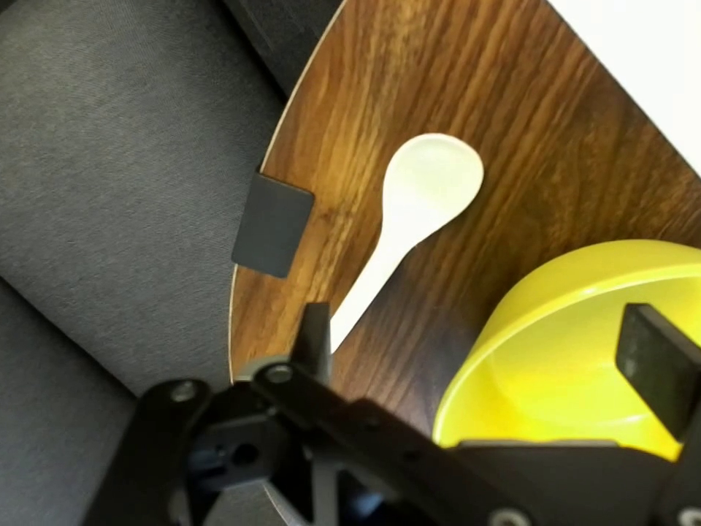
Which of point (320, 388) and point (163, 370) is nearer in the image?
point (320, 388)

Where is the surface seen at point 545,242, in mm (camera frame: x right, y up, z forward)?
(88, 9, 237)

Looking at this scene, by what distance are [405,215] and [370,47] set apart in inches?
2.67

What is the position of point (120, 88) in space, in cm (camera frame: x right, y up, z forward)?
(-38.3, 29.2, 91.2)

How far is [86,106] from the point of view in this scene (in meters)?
0.93

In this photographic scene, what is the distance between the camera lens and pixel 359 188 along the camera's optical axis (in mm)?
231

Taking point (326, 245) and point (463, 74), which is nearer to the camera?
point (463, 74)

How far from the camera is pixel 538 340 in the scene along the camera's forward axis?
0.858ft

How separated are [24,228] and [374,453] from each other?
1191mm

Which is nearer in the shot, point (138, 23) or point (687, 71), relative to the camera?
point (687, 71)

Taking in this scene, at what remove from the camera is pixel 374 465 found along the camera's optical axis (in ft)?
0.27

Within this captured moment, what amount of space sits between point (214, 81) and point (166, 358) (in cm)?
64.8

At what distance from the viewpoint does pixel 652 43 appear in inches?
7.33

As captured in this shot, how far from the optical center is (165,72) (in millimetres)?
908

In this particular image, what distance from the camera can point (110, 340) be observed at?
1241 millimetres

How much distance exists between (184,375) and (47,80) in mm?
690

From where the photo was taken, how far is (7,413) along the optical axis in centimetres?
111.9
